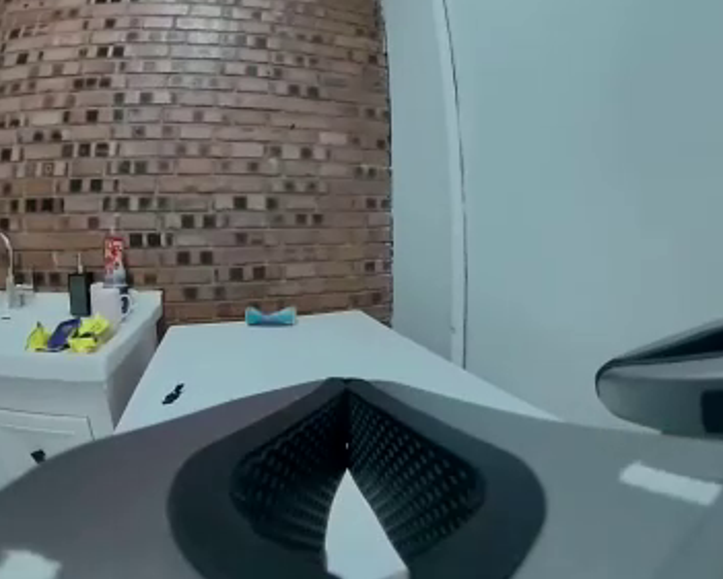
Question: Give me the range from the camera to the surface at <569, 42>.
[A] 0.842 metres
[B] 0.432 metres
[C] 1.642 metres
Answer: [B] 0.432 metres

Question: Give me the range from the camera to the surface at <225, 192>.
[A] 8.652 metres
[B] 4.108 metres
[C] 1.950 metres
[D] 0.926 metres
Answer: [D] 0.926 metres

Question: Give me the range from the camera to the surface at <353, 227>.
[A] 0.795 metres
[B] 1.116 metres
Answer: [B] 1.116 metres

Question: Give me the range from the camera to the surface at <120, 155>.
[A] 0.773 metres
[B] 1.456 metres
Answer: [A] 0.773 metres

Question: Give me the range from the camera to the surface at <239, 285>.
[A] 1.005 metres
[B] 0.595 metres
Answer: [A] 1.005 metres

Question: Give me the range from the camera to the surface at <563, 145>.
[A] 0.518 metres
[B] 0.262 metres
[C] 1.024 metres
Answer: [A] 0.518 metres

